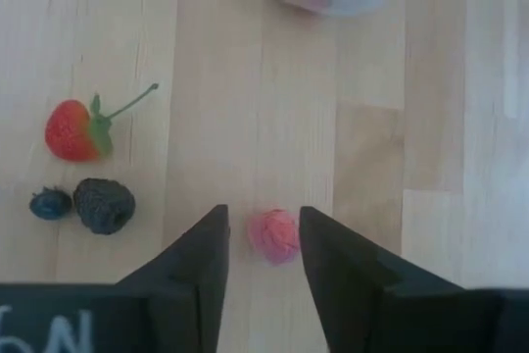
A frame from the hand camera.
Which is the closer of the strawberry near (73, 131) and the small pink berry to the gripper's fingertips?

small pink berry

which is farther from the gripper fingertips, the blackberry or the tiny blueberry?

tiny blueberry

